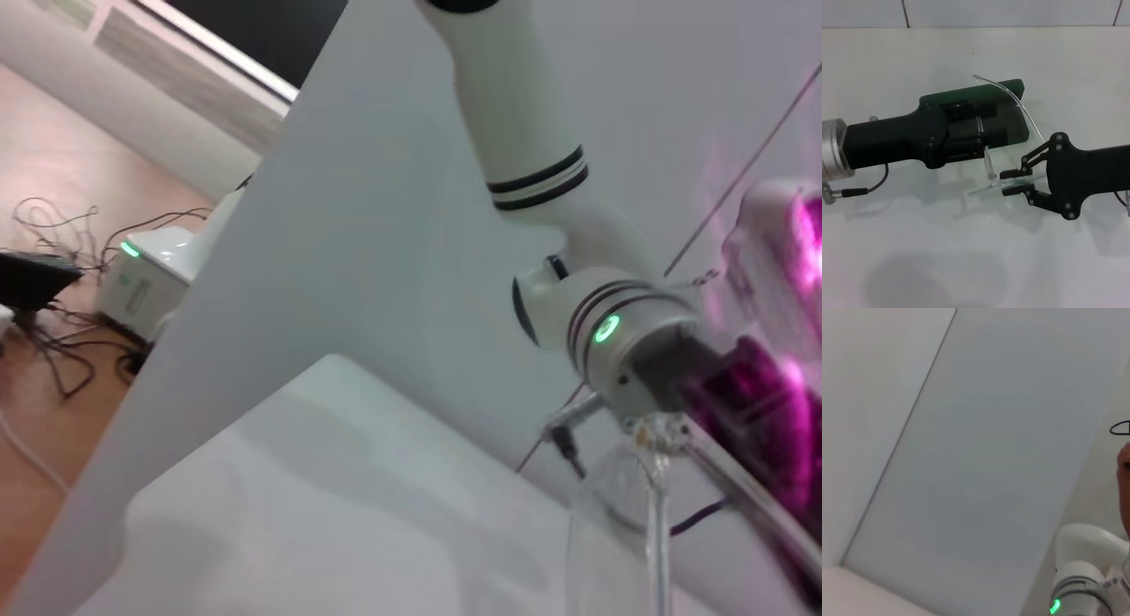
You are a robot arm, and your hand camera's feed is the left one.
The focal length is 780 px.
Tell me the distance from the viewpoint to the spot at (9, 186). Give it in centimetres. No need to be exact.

From the lens, the spot at (9, 186) is about 227 cm away.

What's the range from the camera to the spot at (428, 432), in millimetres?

The spot at (428, 432) lies at roughly 709 mm from the camera.

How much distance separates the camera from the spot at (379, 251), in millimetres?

In this image, the depth of the spot at (379, 251) is roughly 749 mm.

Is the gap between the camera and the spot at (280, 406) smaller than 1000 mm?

Yes.

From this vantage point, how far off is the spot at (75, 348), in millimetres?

The range from the camera to the spot at (75, 348) is 1776 mm.

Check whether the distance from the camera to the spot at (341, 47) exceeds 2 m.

No.

